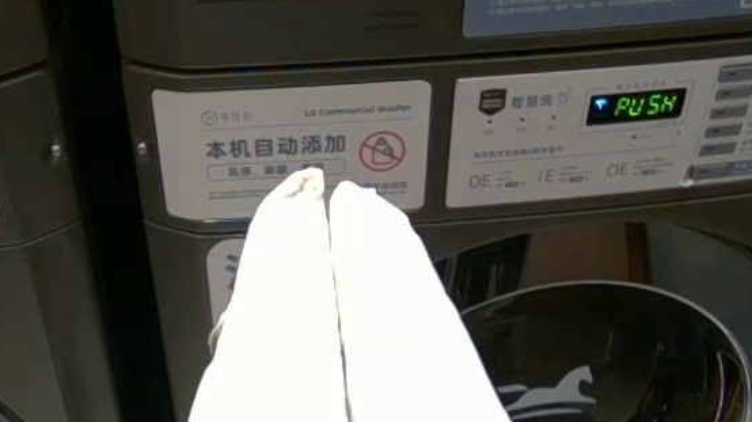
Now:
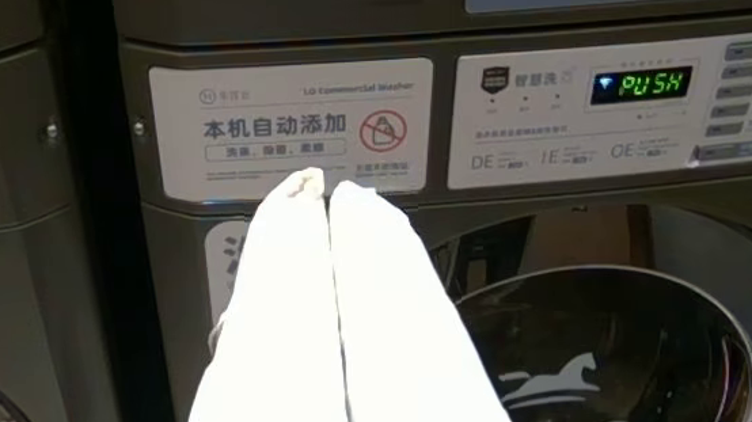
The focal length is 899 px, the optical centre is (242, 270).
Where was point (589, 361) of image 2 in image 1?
[586, 374]
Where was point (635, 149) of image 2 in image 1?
[630, 169]
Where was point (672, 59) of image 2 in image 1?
[666, 81]
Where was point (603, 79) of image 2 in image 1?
[598, 100]
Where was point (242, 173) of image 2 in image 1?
[243, 191]
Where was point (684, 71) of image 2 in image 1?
[678, 92]
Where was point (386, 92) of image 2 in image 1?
[385, 114]
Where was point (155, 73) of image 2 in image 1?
[158, 96]
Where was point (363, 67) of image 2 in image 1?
[362, 89]
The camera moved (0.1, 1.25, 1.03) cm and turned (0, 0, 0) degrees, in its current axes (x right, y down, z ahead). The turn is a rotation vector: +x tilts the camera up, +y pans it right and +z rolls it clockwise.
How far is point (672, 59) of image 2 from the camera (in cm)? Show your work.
In image 1: (666, 81)
Lens distortion: small
Without the rotation = (666, 81) rotated by (0, 0, 0) degrees = (666, 81)
Disparity in y = 81 - 59 = 22 px
Pixels from centre = 81 - 270 = -189 px
Depth = (focal length * move down - pixels from centre * move ahead) / disparity = (899 * 1.25 - (-189) * 1.03) / 22 = (1123.75 - (-194.67)) / 22 = 1318.42 / 22 = 59.9 cm
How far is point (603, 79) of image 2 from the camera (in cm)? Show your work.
In image 1: (598, 100)
Lens distortion: small
Without the rotation = (598, 100) rotated by (0, 0, 0) degrees = (598, 100)
Disparity in y = 100 - 79 = 21 px
Pixels from centre = 100 - 270 = -170 px
Depth = (focal length * move down - pixels from centre * move ahead) / disparity = (899 * 1.25 - (-170) * 1.03) / 21 = (1123.75 - (-175.1)) / 21 = 1298.85 / 21 = 61.8 cm
